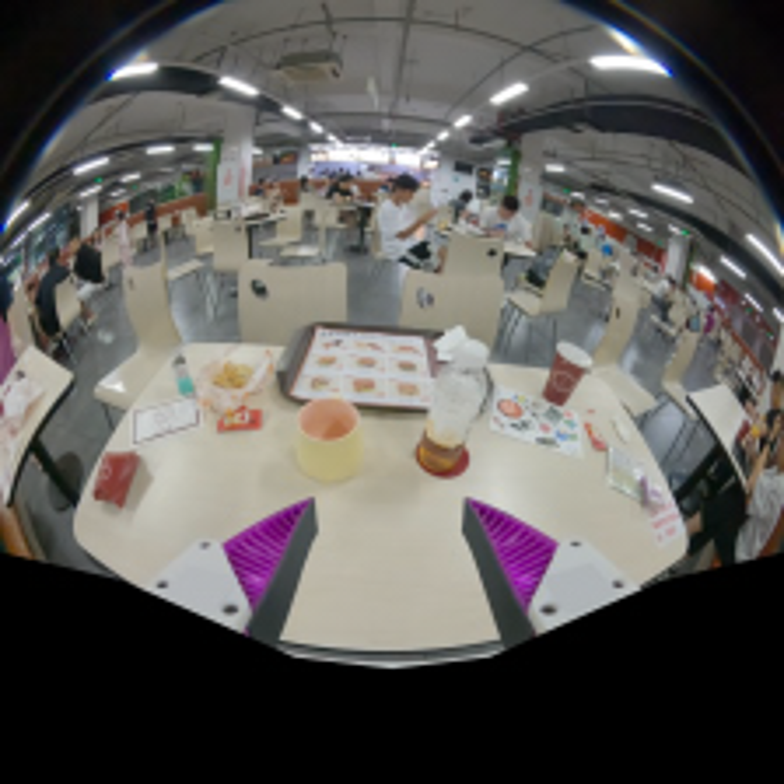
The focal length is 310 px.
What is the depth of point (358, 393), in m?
0.578
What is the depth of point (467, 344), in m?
0.353
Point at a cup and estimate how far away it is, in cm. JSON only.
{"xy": [330, 446], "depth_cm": 37.8}
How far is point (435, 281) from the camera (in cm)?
88.4
